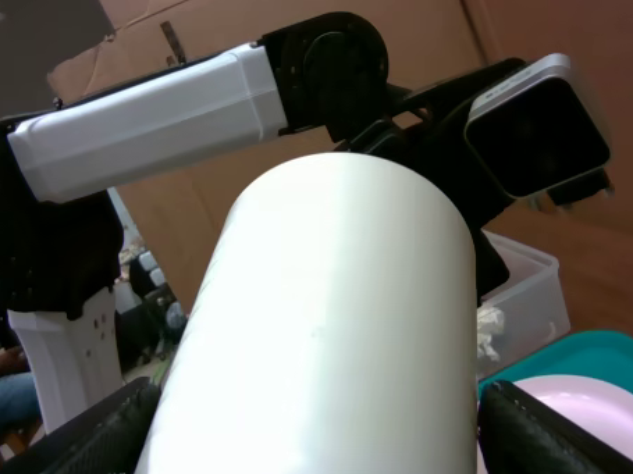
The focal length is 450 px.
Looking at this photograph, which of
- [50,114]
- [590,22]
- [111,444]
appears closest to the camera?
[111,444]

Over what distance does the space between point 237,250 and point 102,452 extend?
0.050m

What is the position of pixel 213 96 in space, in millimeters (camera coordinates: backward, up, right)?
(-268, 83, -61)

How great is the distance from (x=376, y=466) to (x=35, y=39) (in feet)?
12.514

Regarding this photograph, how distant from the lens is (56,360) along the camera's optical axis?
0.348m

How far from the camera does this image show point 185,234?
0.979 m

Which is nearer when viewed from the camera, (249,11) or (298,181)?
(298,181)

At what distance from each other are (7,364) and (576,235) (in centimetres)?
189.4

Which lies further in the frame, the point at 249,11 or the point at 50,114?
the point at 249,11

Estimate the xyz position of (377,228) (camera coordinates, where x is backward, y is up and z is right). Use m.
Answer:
(-0.101, 0.002, 0.014)

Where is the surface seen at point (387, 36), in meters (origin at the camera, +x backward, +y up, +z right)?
(-0.919, 0.410, 0.145)

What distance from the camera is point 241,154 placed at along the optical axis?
958 mm

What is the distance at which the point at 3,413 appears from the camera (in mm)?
1476

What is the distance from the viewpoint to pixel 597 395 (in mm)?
438

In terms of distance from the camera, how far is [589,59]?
649 millimetres

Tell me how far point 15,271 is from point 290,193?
0.284m

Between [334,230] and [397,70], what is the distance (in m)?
0.920

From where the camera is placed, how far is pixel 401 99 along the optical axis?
0.263 metres

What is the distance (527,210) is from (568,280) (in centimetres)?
33.5

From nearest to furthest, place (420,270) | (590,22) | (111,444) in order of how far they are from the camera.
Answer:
1. (111,444)
2. (420,270)
3. (590,22)

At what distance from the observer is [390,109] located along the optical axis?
26.0cm

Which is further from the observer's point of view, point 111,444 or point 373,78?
point 373,78

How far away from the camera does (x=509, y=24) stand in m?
0.795
